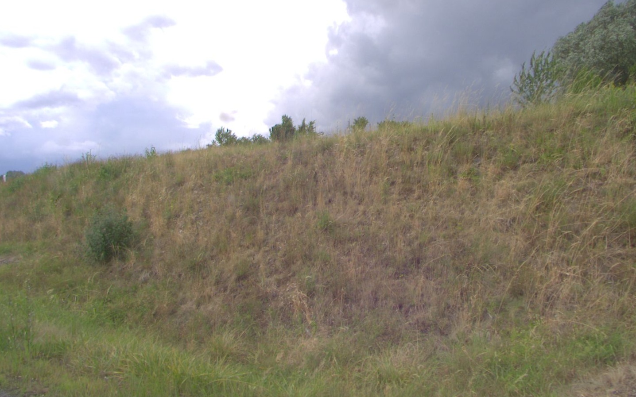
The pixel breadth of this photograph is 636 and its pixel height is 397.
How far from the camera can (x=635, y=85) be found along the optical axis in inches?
318

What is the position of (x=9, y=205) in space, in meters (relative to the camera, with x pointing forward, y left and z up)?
(18.71, 12.94, -0.29)

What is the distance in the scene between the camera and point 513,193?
23.0 ft

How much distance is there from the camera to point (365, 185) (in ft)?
28.1

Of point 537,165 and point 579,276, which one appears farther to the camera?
point 537,165

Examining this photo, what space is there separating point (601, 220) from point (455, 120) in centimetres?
460

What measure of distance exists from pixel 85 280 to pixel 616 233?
30.6ft

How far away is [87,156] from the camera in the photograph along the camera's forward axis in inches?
715

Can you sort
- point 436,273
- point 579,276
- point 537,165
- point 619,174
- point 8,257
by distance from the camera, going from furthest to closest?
point 8,257 → point 537,165 → point 619,174 → point 436,273 → point 579,276

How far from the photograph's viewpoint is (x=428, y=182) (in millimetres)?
8088

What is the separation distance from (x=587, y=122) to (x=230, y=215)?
734 cm

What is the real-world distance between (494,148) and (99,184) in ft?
42.4

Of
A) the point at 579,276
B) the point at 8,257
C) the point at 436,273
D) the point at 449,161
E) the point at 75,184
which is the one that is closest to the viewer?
the point at 579,276

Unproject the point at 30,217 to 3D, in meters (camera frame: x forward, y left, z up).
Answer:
(14.84, 9.56, -0.60)

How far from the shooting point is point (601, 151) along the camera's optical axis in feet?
23.0

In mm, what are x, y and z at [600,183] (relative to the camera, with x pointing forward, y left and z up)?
(6608, -4391, 225)

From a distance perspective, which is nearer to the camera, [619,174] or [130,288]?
[619,174]

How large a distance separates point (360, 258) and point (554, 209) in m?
2.93

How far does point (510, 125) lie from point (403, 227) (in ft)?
11.5

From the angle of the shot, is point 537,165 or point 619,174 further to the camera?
point 537,165

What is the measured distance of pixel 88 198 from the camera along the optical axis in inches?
554

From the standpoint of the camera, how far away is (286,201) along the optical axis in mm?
9276

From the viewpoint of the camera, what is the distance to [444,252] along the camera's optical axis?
6.44 metres
